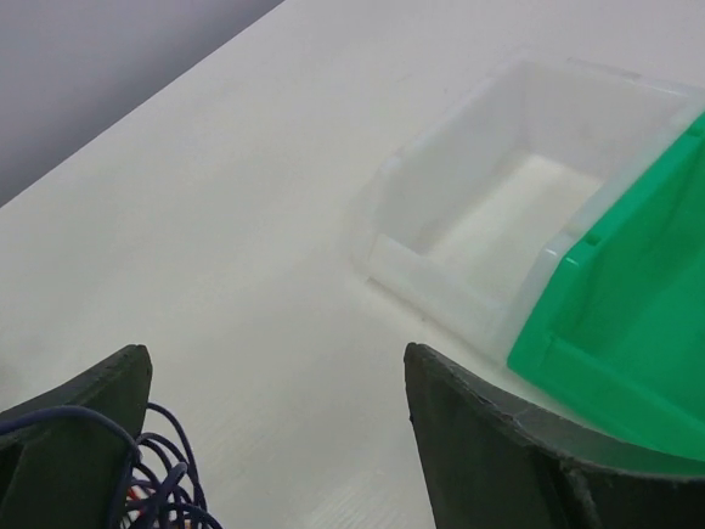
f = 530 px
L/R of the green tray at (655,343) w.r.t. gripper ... right
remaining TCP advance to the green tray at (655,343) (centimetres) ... 8.0
